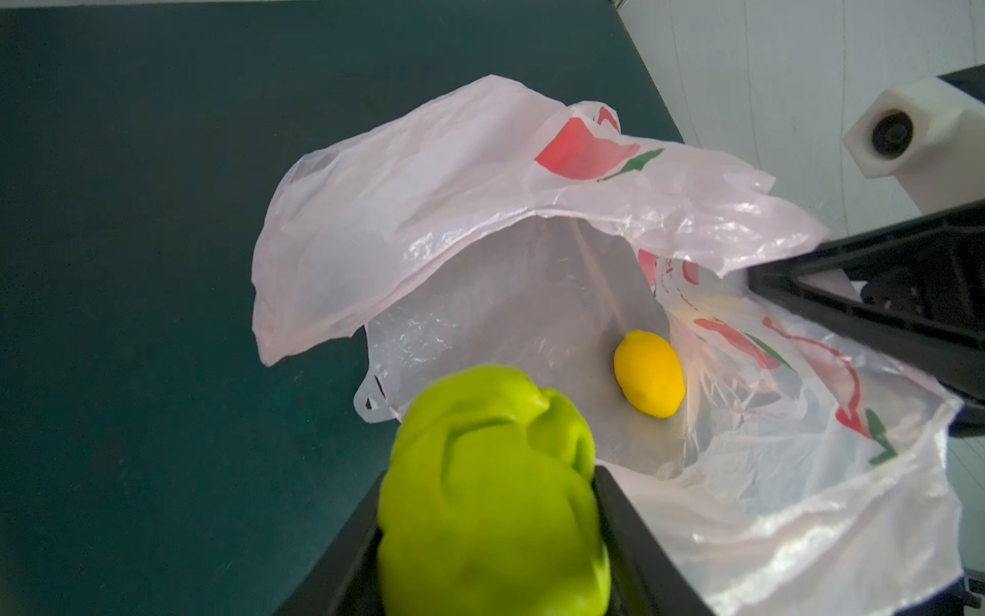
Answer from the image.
Input: When shrinking the frame from the right edge only, which survives the crop longest, the lumpy green fruit at (490, 480) or the lemon?
Output: the lumpy green fruit
Input: Which way should the lemon slide to reach the nearer side edge of the photo, left or right?
Output: right
